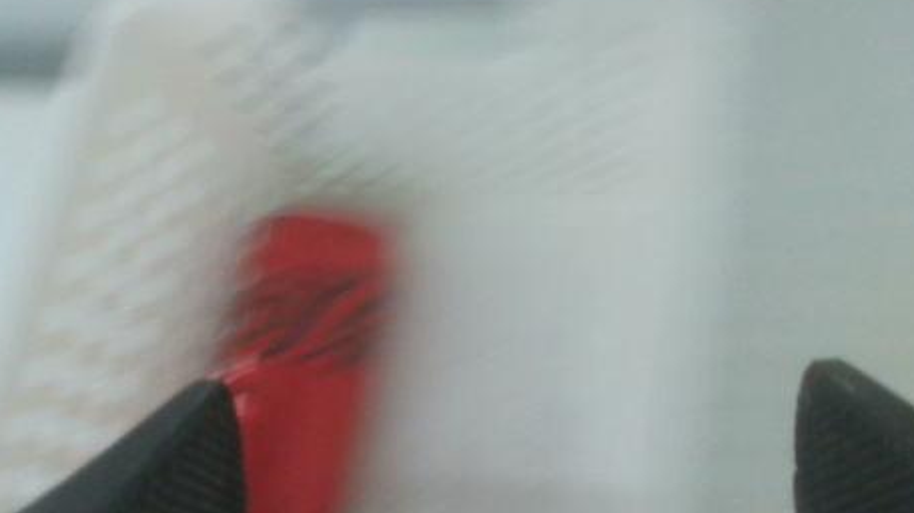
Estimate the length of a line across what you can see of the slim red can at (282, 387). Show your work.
True size ≈ 5.6 cm
Edges: (218, 374), (366, 404)
Size in the image = sqrt((366 - 218)^2 + (404 - 374)^2) = 151 px
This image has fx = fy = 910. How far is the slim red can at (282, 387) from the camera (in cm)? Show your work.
Depth = focal length * true size / size in the image = 910 * 5.6 / 151 = 33.7 cm
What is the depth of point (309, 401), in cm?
34.0
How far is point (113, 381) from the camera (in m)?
0.291
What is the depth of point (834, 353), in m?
0.335
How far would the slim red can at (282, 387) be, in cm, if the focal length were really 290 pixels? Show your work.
Depth = focal length * true size / size in the image = 290 * 5.6 / 151 = 10.8 cm
